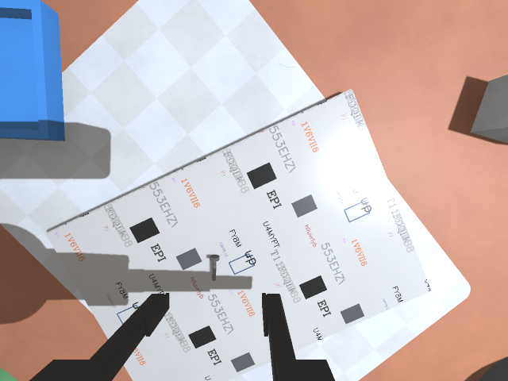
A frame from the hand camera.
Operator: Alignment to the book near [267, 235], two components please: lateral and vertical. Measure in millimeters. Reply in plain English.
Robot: The move is 35 millimetres right and 38 millimetres up.
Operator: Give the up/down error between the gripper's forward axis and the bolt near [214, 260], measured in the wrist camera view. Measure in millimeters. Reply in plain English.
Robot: A correction of 21 millimetres up.
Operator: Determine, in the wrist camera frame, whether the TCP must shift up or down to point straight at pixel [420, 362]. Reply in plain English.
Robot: Looks like down.
